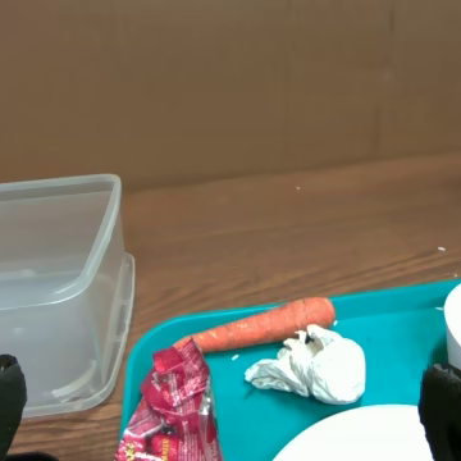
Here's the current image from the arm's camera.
If a finger tracing straight across the picture must touch the orange carrot seen at [272, 325] before the red wrapper seen at [169, 434], does it start from the right or left? Answer: right
If the red wrapper seen at [169, 434] is nudged a bit to the left in the camera view, does the horizontal gap between it and the orange carrot seen at [272, 325] shrink? Answer: no
After mirroring the image top-to-bottom, which would appear higher, the red wrapper seen at [169, 434] or the orange carrot seen at [272, 325]? Answer: the red wrapper
Suppose the image is mirrored across its vertical midline. Is the white plate seen at [374, 433] then right or left of centre? Answer: left
